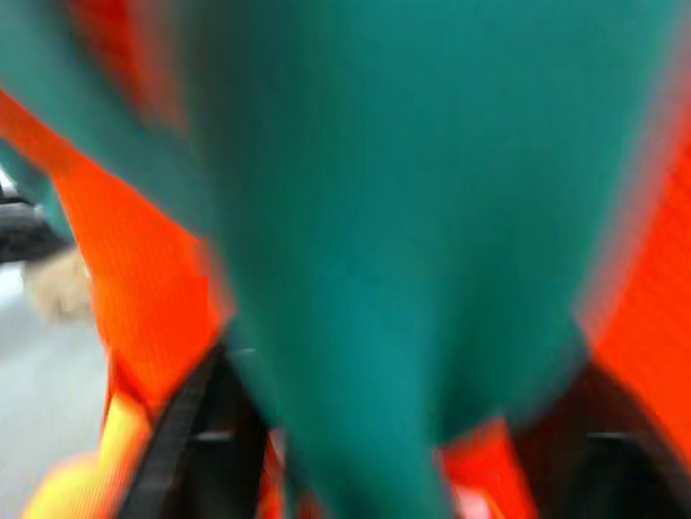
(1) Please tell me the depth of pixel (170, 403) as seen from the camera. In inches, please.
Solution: 2.6
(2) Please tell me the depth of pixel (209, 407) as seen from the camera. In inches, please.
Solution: 2.6
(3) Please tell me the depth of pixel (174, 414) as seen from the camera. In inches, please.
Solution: 2.6
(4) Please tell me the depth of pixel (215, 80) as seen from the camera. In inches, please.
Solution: 2.4
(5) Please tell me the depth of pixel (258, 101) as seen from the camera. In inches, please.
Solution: 2.5
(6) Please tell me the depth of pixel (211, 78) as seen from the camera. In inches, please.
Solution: 2.4
